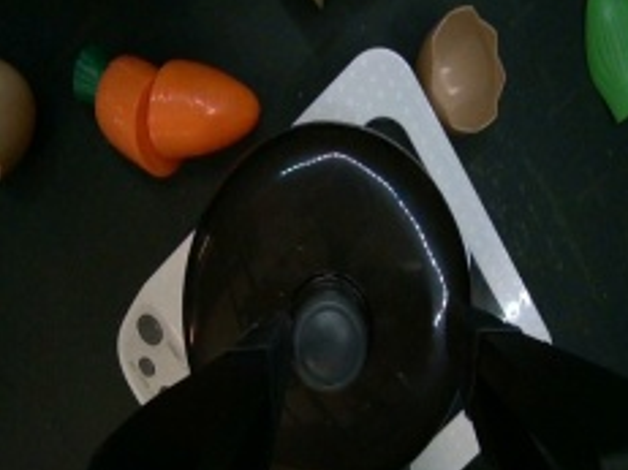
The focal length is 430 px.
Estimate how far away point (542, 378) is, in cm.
9.1
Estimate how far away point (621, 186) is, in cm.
25.5
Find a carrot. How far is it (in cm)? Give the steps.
Pixel: (197, 110)
Edge pixels: (150, 108), (259, 108)
Size in the image = 259 − 150 = 109 px
Physical size ≈ 5.2 cm
Depth = focal length × physical size / size in the image = 430 × 5.2 / 109 = 20.5 cm
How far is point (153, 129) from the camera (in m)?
0.209
